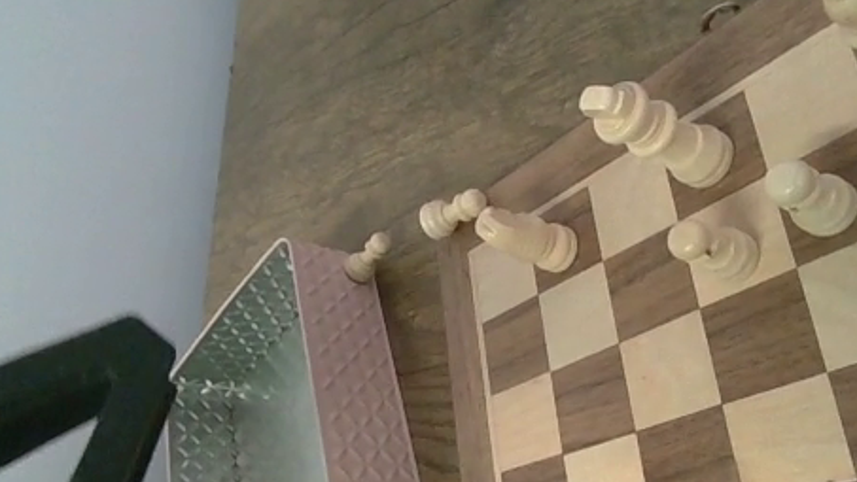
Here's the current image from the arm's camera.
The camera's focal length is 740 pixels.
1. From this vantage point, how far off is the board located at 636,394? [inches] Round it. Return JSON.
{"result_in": 9}
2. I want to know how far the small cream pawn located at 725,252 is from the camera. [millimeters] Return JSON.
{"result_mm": 203}
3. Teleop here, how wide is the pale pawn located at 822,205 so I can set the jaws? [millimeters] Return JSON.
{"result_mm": 15}
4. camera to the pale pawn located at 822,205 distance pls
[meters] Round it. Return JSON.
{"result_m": 0.18}
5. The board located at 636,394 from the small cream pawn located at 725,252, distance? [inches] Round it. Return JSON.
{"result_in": 2}
